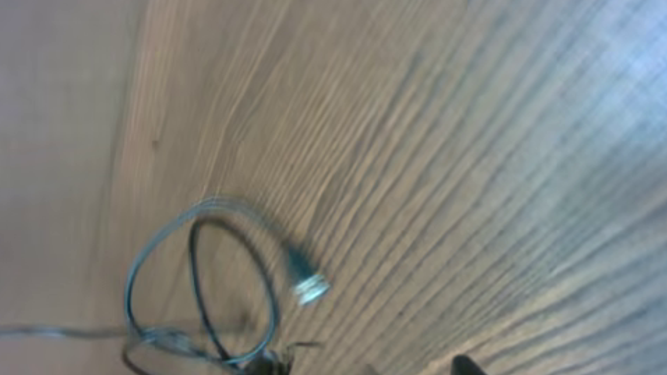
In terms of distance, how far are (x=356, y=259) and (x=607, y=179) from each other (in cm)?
14.9

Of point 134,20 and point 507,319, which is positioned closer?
point 507,319

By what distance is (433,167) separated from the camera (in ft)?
0.739

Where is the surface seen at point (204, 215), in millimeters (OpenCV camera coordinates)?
(-109, 25, 399)

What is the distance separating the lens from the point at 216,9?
33.6cm

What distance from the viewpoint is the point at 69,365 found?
0.861m

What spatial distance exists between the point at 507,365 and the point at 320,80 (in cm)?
18.8

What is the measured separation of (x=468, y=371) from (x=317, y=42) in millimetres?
226

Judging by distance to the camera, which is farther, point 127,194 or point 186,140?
point 127,194

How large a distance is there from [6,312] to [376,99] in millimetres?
653

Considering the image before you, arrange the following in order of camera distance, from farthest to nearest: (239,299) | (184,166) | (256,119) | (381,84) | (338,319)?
(184,166), (239,299), (256,119), (338,319), (381,84)

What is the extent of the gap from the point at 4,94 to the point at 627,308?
0.482 meters

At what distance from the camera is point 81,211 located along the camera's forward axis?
574mm

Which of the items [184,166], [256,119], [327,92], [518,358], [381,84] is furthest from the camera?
[184,166]

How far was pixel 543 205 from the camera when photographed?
0.188 m

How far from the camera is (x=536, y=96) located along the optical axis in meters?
0.184

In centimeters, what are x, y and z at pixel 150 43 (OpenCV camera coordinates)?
(-15.9, -12.5, 41.7)

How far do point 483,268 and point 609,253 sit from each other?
5.8 cm

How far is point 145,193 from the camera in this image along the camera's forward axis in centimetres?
47.8

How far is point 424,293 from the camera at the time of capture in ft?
0.791

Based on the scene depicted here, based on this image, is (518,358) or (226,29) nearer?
(518,358)

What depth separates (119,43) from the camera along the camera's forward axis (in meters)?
0.432

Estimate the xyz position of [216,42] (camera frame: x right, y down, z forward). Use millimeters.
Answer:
(-83, -105, 343)
